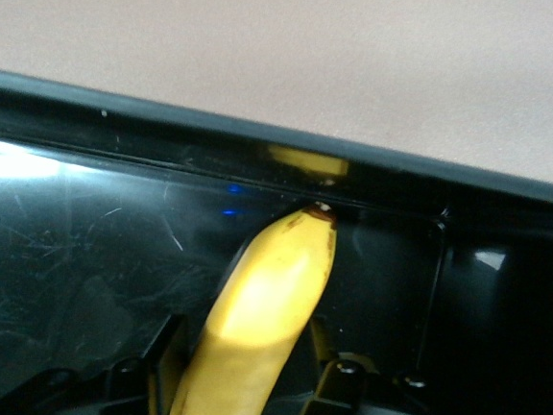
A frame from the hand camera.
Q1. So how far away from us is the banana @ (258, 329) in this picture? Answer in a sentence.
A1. It's roughly 0.141 m from the lens.

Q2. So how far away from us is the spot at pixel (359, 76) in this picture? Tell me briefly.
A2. 0.174 m, roughly.

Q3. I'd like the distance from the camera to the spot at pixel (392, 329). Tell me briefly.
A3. Around 0.179 m.

